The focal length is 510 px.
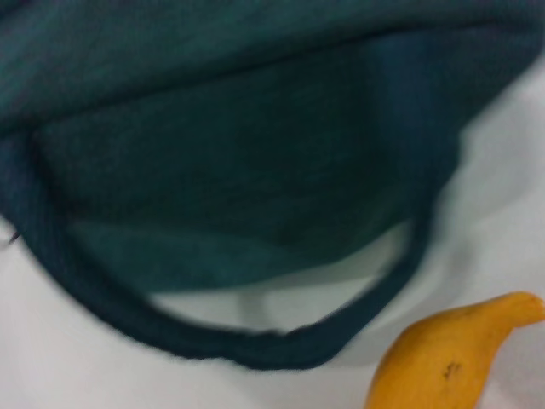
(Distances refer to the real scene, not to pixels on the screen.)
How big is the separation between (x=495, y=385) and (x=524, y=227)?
0.096 m

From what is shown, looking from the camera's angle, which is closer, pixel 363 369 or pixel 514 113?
pixel 363 369

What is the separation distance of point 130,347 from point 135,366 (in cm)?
1.2

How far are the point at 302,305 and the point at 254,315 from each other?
0.028 m

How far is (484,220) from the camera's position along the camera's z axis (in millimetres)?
301

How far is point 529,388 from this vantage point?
0.789 ft

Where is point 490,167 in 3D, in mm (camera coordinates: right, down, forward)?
(130, -24, 318)

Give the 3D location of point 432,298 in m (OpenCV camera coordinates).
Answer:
(0.083, 0.050, 0.279)

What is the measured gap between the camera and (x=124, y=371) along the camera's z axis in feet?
0.949

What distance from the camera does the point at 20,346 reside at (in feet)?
1.018

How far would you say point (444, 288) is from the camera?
0.281 metres

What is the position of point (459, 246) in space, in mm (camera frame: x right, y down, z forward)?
(102, 23, 293)

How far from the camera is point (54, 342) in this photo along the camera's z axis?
0.307 meters

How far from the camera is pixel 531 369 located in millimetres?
244

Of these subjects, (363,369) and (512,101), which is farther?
(512,101)

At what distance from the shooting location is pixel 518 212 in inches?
11.79

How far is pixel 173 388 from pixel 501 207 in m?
0.212

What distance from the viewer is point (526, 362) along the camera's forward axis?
246 mm

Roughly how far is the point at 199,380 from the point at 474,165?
0.206 meters

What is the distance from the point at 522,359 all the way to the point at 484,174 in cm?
11.6
